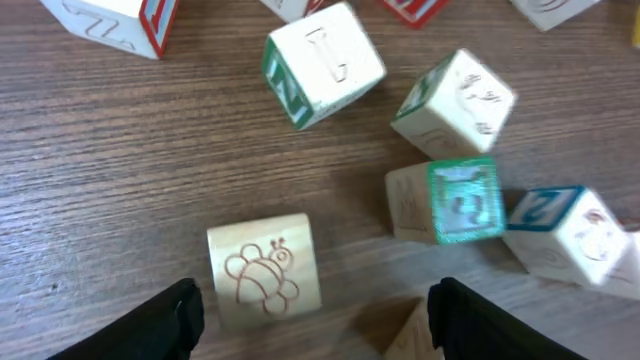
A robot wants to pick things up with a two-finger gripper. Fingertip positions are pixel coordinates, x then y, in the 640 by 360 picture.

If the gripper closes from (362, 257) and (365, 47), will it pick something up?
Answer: No

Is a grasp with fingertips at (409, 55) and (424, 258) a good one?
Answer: Yes

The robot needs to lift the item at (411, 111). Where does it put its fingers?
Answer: [[426, 57], [435, 257]]

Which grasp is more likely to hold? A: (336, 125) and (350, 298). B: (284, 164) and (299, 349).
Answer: B

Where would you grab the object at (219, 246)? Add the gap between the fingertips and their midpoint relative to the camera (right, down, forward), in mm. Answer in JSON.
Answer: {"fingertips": [[183, 275], [329, 246]], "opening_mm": 54, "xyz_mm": [-22, 30, 120]}

